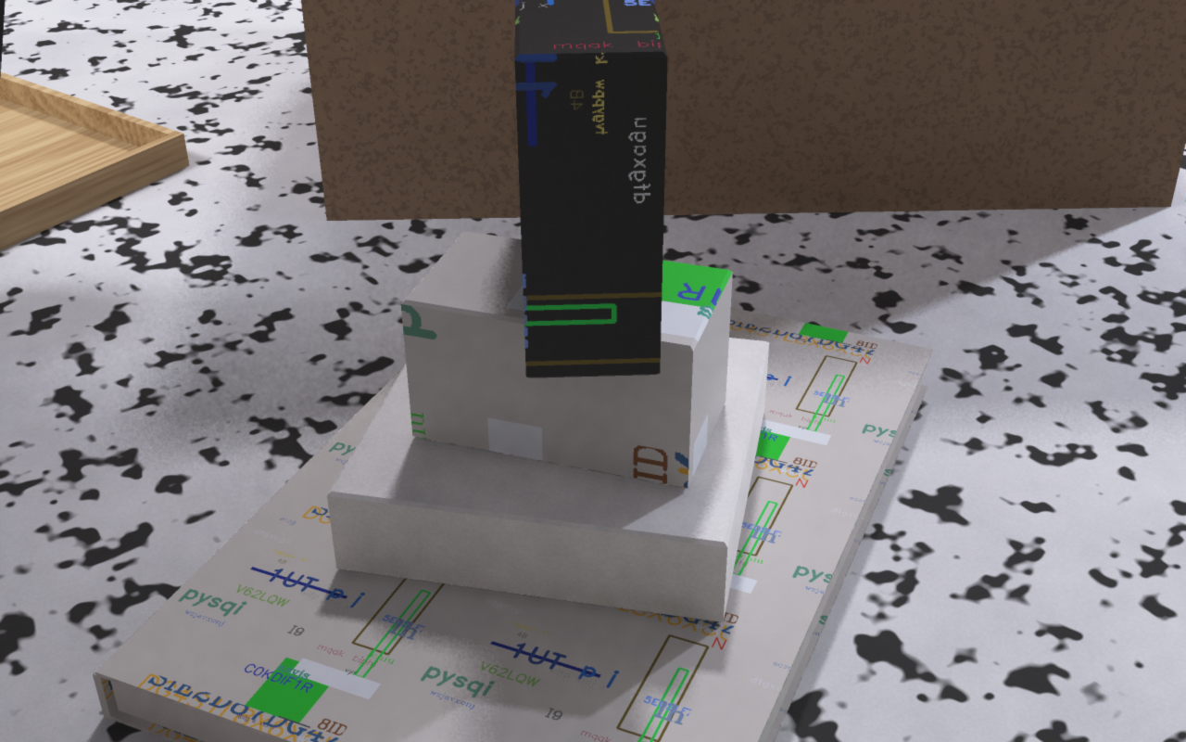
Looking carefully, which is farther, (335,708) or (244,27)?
(244,27)

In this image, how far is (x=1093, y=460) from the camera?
38.2 cm

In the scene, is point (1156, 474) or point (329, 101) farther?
point (329, 101)

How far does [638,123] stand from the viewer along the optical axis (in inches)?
10.01

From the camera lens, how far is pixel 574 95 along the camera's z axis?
0.823 feet

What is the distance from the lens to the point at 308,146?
0.558 meters

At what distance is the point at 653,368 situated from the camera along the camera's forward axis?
0.927ft

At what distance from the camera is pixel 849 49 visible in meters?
0.474

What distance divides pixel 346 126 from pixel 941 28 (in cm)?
20.2

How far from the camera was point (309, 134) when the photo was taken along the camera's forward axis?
0.567m

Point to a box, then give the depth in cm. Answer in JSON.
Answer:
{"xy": [591, 185], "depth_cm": 26.0}

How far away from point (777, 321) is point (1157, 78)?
17.4 centimetres

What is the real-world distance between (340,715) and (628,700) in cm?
5.8

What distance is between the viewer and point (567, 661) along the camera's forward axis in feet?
0.984

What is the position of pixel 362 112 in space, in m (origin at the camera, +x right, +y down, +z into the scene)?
(-0.078, -0.087, 0.482)

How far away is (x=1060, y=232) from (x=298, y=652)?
31.3 centimetres

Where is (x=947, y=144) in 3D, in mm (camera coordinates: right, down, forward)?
(123, -78, 494)

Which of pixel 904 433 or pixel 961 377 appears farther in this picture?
pixel 961 377
